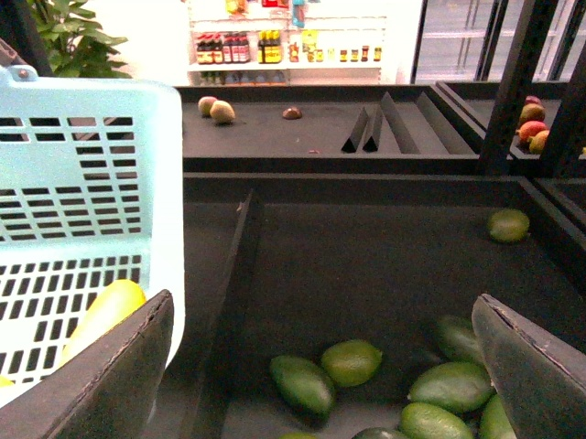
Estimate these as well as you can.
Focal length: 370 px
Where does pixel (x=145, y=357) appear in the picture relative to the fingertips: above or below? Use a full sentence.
Pixel (x=145, y=357) appears below the fingertips in the picture.
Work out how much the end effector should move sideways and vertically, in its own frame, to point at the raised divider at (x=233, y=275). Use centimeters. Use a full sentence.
Aligning the claw with the raised divider at (x=233, y=275) in the gripper's frame takes 9.7 cm to the left and 26.0 cm down.
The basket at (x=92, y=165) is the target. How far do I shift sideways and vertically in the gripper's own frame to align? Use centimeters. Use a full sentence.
To center the basket at (x=92, y=165) on the tool axis, the gripper moves 20.9 cm to the left and 6.0 cm down.
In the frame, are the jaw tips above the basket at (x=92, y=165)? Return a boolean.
False.
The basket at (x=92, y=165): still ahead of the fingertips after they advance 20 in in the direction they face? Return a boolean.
false
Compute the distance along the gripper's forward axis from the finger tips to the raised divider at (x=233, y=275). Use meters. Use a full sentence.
In the pointing direction, the distance still to close between the jaws and the raised divider at (x=233, y=275) is 0.342 m.
